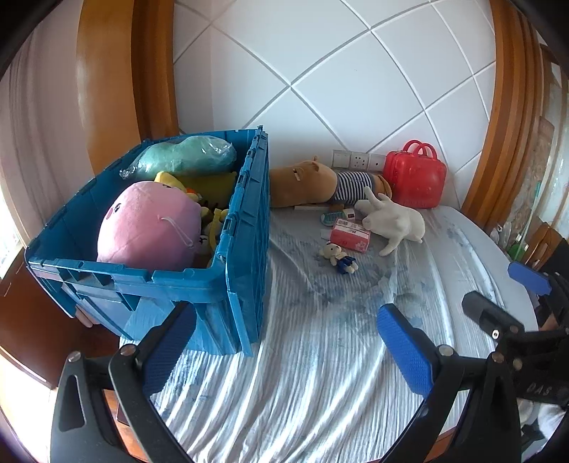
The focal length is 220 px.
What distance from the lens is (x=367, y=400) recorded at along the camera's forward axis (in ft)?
1.03

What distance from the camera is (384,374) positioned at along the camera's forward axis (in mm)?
351

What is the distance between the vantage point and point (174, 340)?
84mm

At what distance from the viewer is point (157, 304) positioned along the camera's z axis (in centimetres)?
23.0

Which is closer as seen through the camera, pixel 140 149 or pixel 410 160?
pixel 140 149

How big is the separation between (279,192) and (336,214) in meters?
0.21

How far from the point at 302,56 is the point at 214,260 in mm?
784

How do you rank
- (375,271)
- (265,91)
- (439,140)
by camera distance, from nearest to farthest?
(375,271) → (265,91) → (439,140)

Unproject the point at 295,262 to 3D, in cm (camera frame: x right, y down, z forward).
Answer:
(3.3, 5.7, 58.8)

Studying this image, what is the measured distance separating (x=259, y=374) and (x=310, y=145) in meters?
0.79

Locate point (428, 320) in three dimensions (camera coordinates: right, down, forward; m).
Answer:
(0.365, 0.198, 0.440)

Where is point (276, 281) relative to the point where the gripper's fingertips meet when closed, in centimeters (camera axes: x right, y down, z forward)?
(-1.6, 6.4, 40.6)

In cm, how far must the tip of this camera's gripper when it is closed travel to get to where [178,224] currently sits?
18.1

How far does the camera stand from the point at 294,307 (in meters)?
0.48

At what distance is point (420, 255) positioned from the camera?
0.62m

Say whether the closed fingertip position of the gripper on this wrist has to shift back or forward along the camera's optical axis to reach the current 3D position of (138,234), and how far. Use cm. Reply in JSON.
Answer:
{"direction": "forward", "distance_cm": 7.7}

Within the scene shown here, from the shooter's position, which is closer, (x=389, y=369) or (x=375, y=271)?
(x=389, y=369)

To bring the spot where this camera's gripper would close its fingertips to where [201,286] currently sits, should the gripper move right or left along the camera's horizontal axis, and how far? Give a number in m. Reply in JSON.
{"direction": "left", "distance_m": 0.069}

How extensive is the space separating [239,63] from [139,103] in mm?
379

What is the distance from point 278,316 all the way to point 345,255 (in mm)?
249

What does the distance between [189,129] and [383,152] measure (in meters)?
0.81

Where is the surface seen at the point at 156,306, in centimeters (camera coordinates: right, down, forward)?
(-15.8, 8.1, 23.4)

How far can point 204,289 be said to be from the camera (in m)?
0.18

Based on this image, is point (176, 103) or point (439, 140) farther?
point (439, 140)

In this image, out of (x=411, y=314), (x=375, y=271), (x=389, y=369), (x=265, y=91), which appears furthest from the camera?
(x=265, y=91)

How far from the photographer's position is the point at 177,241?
245 millimetres

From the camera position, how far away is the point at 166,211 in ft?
0.78
